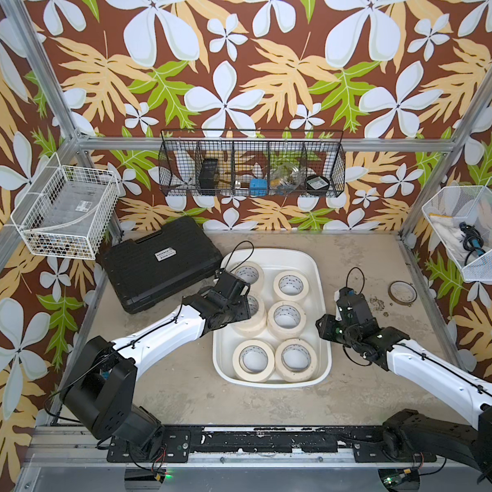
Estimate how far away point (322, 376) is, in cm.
78.3
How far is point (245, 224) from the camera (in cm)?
125.4
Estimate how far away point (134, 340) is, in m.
0.48
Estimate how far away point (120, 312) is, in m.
0.97
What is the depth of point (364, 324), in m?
0.66
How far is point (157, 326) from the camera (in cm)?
52.7
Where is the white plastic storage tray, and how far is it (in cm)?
(283, 341), 86.6 cm
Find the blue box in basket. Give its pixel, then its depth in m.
(258, 186), 0.969 m
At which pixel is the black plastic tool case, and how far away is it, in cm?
(153, 266), 105.1 cm
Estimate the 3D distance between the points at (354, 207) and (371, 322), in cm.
66.0
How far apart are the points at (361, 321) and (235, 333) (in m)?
0.42
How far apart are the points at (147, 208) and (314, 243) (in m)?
0.68
